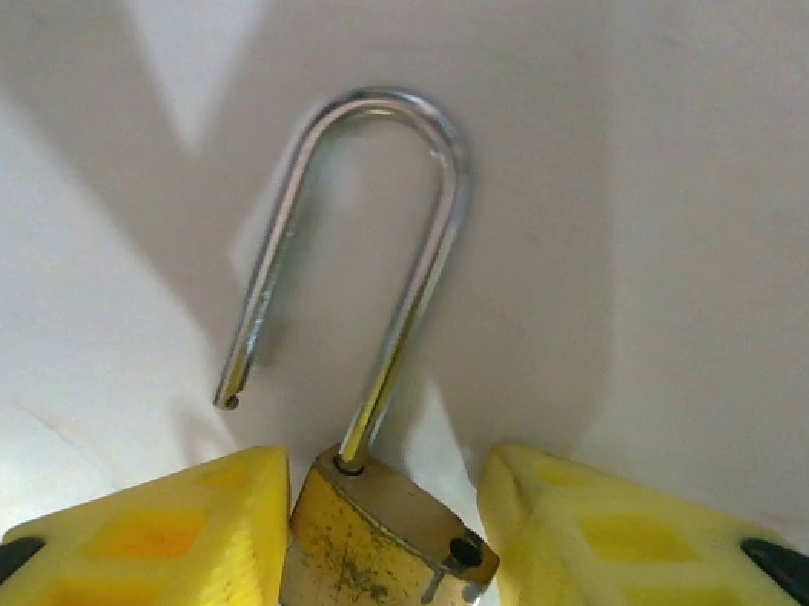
- In your own frame, how far and which ways do you need to move to touch the padlock near (367,553), in metres?
- left: 0.004 m, down: 0.001 m and back: 0.013 m
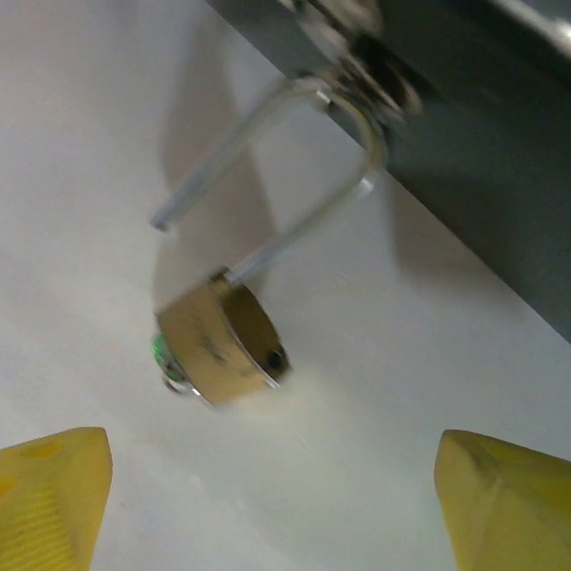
- In your own frame, how far and which ways do you need to move to touch the brass padlock near (223,351), in metres?
- left: 0.012 m, up: 0.009 m and forward: 0.022 m
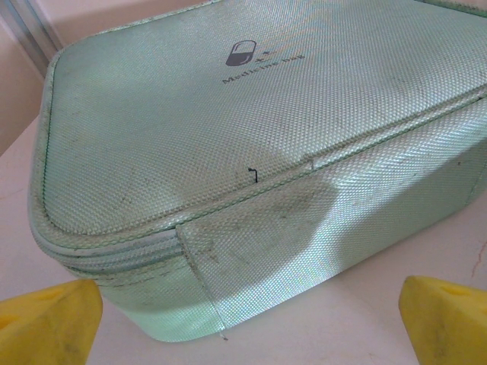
- In your own frame, how far and which ways do you need to move to touch the mint-green medicine bag near (228,137), in metres?
- left: 0.008 m, up: 0.034 m and forward: 0.053 m
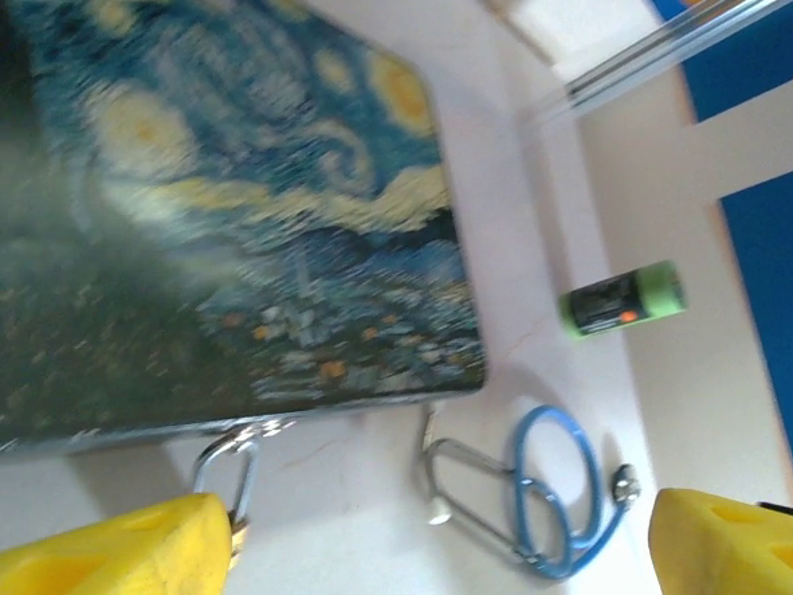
- In your own frame, how far and which ways do you need to move to touch the box near (228,215), in metres?
- left: 0.069 m, up: 0.028 m and forward: 0.102 m
